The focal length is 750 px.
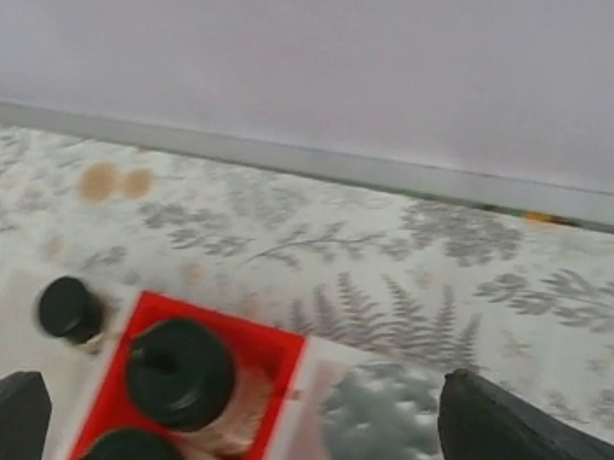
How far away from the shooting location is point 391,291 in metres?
0.511

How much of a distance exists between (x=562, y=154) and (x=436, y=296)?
11.9 centimetres

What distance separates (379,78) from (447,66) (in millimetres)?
48

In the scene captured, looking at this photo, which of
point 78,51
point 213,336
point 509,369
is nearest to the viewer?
point 213,336

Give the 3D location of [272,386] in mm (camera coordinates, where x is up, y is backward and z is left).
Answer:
(-94, -442, 21)

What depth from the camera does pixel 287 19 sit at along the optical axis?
1.476 ft

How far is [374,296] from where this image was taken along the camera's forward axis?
20.21 inches

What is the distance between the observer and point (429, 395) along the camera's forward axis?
31.6 cm

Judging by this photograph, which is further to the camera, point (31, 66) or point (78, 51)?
point (31, 66)

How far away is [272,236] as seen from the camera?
560 millimetres

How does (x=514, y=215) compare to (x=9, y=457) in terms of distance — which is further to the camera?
(x=514, y=215)

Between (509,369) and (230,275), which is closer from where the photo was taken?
(509,369)

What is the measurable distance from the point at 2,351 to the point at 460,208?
341mm

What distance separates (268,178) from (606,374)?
275mm

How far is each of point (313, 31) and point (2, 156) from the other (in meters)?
0.377

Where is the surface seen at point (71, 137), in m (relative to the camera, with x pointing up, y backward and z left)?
(0.084, -0.671, 0.214)

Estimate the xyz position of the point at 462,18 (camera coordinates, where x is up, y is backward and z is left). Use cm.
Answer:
(10.8, -39.9, -7.8)

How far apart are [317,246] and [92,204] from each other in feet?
0.687

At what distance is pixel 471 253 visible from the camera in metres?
0.506

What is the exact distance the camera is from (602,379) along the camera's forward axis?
1.466ft

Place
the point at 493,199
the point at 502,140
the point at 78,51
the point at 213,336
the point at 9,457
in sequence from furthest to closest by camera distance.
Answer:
1. the point at 78,51
2. the point at 493,199
3. the point at 502,140
4. the point at 213,336
5. the point at 9,457

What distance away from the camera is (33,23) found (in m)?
0.560

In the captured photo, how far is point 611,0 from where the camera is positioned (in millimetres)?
356
